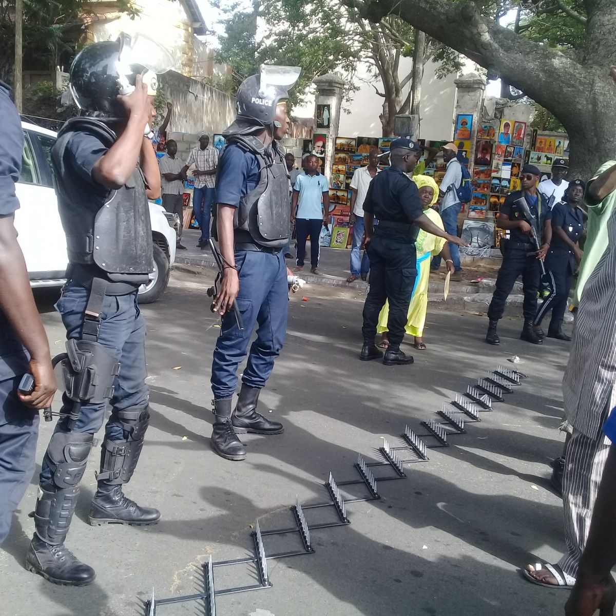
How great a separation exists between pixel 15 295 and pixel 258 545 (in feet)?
5.38

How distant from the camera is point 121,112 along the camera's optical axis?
2.72m

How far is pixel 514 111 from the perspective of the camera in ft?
50.8

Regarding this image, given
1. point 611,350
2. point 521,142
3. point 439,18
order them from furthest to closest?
point 521,142 → point 439,18 → point 611,350

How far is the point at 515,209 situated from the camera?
7.30 meters

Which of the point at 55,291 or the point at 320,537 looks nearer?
the point at 320,537

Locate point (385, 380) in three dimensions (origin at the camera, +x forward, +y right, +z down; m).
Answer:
(5.84, 0.67, 0.62)

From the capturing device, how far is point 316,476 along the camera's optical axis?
383cm

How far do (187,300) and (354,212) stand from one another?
3.40 m

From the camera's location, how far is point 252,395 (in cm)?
438

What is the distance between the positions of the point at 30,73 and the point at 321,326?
21889 mm

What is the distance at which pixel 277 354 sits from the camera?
14.2 feet

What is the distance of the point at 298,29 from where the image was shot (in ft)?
86.3

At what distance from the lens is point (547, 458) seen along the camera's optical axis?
172 inches

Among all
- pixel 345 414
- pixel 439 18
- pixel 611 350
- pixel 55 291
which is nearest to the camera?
pixel 611 350

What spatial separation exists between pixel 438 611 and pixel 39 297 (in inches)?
248

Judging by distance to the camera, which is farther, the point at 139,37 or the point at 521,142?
the point at 521,142

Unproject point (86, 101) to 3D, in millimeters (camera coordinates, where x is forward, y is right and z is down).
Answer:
(2730, -892, -832)

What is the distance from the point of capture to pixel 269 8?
2794 cm

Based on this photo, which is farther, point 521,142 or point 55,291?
point 521,142

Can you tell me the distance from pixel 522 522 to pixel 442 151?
11.3 m

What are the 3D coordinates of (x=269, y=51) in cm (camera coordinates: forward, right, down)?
(2844, -163, -1078)

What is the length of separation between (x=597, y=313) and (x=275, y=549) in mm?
1684
